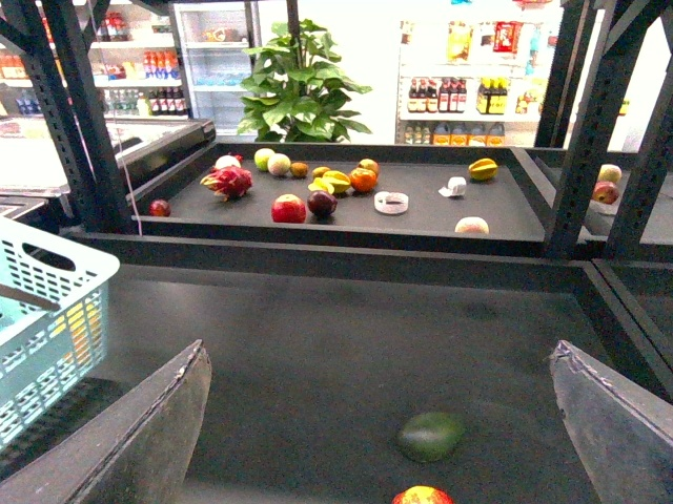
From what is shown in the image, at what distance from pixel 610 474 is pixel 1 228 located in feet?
2.640

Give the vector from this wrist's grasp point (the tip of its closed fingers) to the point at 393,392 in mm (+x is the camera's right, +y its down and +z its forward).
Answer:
(80, 187, 547)

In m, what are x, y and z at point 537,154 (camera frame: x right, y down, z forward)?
(0.720, -0.367, 1.493)

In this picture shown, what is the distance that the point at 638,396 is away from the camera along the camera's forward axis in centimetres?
7.7

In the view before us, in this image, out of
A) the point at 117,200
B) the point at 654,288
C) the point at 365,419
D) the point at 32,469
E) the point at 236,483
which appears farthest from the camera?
the point at 117,200

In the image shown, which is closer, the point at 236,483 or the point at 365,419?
the point at 236,483

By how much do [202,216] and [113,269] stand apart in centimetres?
63.3

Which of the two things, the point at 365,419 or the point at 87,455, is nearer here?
the point at 87,455

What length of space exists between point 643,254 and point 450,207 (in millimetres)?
479

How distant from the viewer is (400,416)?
0.607 metres

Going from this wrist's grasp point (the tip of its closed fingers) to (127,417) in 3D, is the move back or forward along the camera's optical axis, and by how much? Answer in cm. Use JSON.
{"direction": "back", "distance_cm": 2.7}

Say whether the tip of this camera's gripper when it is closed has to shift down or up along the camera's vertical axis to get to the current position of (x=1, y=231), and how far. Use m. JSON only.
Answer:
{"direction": "up", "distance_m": 0.062}

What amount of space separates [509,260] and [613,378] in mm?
820

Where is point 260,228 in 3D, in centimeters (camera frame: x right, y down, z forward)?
(-18.1, -6.7, 98.5)

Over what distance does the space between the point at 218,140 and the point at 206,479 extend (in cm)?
141.3

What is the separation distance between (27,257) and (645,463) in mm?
788

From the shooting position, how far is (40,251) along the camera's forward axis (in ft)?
2.317

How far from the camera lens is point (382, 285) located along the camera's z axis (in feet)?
2.917

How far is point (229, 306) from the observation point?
2.748ft

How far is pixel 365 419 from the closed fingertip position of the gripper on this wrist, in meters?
0.548

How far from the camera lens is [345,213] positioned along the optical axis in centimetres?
119.6

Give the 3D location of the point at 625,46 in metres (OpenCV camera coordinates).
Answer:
(0.447, -0.327, 0.644)

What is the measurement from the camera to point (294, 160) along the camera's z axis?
162.3cm

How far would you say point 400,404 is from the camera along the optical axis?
2.050 ft

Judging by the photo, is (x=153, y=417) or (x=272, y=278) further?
(x=272, y=278)

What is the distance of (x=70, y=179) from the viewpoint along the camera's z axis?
94.3 cm

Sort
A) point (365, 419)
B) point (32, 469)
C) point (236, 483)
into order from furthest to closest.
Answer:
point (365, 419) → point (236, 483) → point (32, 469)
